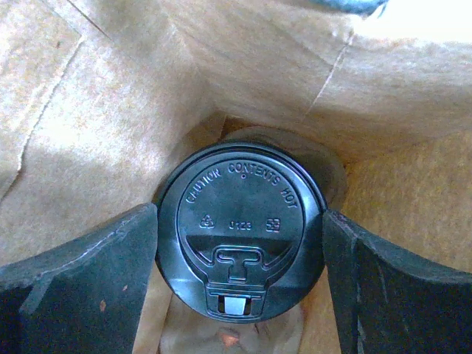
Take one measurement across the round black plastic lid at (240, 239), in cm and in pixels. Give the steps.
Actual span ≈ 8.0 cm
Opposite edges: (238, 322), (244, 142)
Span in the image = sqrt((244 - 238)^2 + (322 - 142)^2) = 180 px
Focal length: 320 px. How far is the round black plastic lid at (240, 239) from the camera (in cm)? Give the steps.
Distance from the camera = focal length * actual span / span in the image = 320 * 8.0 / 180 = 14.2 cm
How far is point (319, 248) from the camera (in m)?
0.140
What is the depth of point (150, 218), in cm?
13.6
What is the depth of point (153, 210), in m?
0.140
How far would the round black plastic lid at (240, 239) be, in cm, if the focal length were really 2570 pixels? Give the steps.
Distance from the camera = focal length * actual span / span in the image = 2570 * 8.0 / 180 = 114.2 cm
